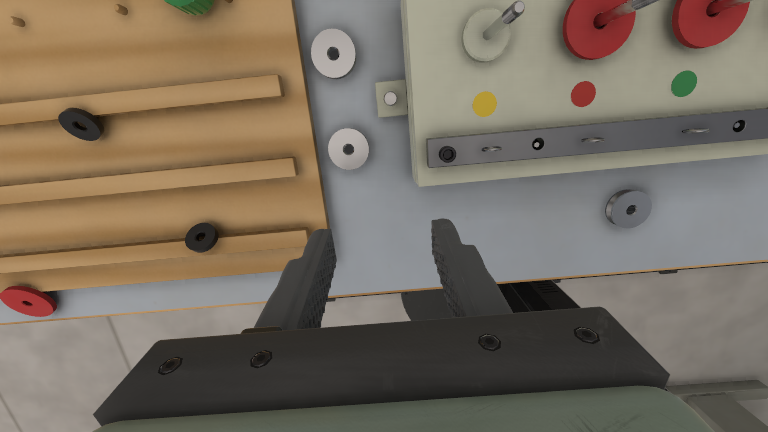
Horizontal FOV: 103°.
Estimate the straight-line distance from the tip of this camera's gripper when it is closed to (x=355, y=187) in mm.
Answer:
89

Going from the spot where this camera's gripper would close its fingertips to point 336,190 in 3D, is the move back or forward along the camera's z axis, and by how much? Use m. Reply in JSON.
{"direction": "forward", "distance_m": 0.080}

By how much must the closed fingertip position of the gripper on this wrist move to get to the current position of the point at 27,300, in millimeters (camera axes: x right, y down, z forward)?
(-302, 59, 97)

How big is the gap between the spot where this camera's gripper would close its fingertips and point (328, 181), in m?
0.097

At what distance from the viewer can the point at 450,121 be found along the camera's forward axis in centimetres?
19.3

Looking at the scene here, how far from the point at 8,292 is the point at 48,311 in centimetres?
3.0

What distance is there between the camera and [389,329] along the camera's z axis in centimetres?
7.3

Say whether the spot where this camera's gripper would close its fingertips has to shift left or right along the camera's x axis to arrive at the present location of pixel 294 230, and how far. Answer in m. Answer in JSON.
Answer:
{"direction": "left", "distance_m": 0.068}

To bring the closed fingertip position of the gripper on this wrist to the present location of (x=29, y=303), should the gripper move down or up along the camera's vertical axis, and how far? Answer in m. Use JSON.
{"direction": "down", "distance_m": 0.063}

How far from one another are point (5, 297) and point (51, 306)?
32 millimetres

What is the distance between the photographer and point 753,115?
7.23 inches

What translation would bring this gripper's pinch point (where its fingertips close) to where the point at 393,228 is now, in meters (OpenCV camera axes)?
(0.008, -0.003, 0.089)

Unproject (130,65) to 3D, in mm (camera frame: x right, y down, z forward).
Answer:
(-173, -103, 209)

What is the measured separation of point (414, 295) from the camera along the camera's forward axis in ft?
2.894

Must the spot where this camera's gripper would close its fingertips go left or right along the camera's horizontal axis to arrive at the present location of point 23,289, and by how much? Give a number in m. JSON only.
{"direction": "left", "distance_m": 0.298}

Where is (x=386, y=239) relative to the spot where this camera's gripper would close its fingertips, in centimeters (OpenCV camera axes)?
(0.3, 0.6, 9.2)

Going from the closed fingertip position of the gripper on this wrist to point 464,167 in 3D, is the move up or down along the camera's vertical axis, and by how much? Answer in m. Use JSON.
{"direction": "up", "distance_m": 0.045}

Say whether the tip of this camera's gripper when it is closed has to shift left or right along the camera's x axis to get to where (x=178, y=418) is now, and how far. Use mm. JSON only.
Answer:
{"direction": "left", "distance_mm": 38}

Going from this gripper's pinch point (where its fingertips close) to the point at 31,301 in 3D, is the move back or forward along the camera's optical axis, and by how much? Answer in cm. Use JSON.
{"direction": "forward", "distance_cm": 9.8}

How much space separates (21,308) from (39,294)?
0.029m
